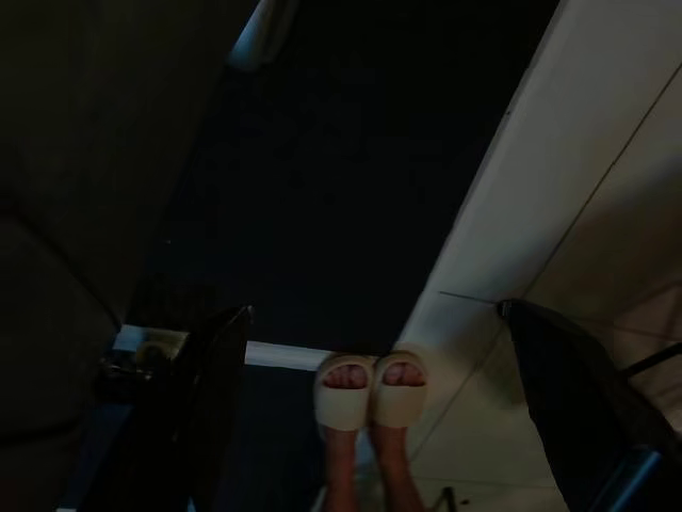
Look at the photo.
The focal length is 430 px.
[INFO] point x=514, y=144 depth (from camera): 24.8 inches.
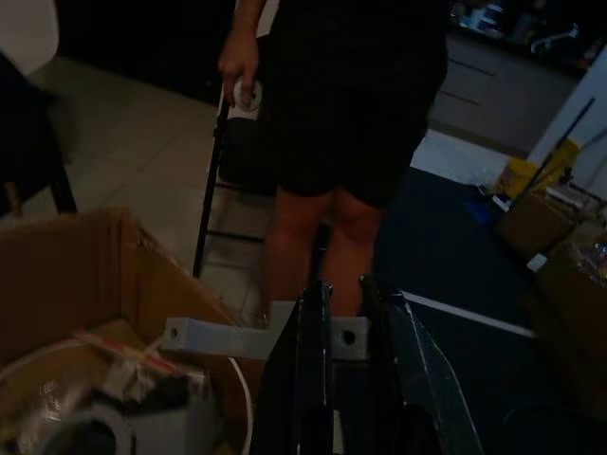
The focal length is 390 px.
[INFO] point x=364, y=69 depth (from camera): 23.5 inches.
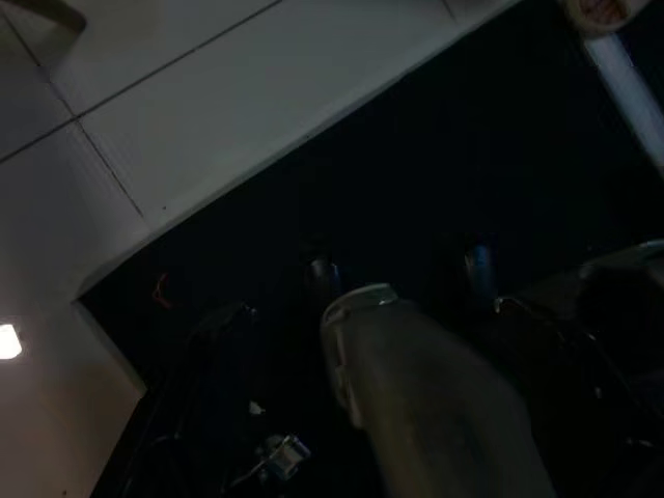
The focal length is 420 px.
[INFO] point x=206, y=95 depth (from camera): 25.5 inches.
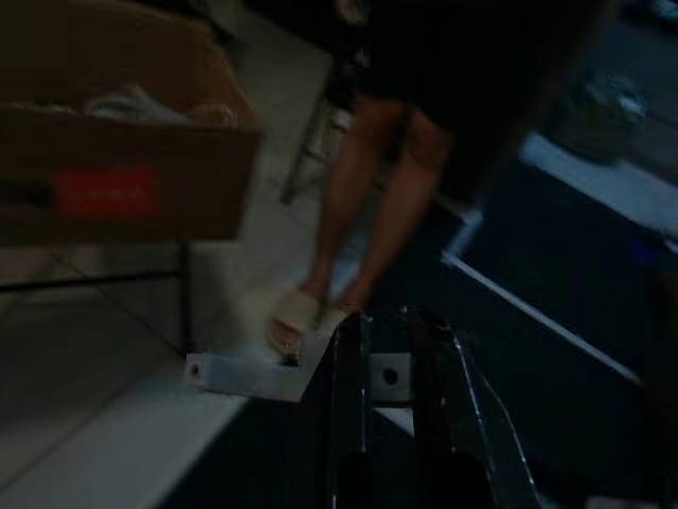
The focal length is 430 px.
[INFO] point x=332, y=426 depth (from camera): 2.8 inches.
